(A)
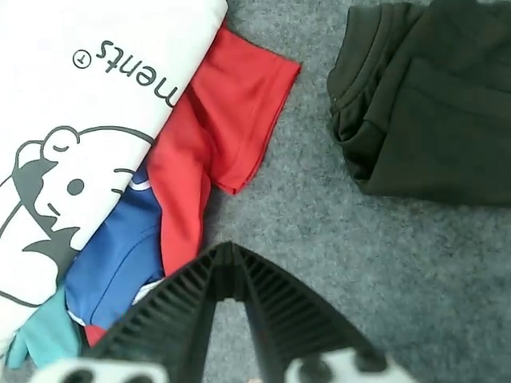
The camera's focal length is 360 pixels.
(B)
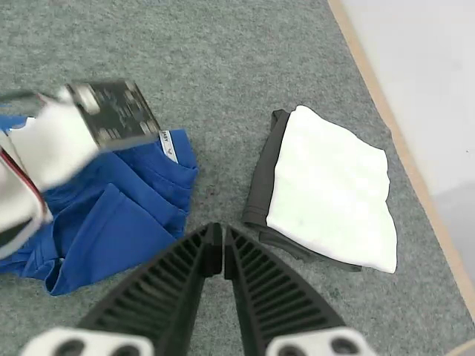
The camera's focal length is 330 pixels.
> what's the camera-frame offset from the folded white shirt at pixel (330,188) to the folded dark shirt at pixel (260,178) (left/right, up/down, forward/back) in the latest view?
left 79 mm, then up 12 mm, then back 3 mm
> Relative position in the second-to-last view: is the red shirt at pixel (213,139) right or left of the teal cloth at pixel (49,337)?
right
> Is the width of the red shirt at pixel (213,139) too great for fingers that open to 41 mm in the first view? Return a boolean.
true
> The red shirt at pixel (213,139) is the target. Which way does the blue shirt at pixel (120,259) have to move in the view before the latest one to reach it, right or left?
right
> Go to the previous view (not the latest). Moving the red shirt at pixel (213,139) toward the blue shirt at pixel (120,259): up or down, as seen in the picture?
down
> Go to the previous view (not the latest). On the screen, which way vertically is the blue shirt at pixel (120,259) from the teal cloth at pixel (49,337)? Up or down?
up
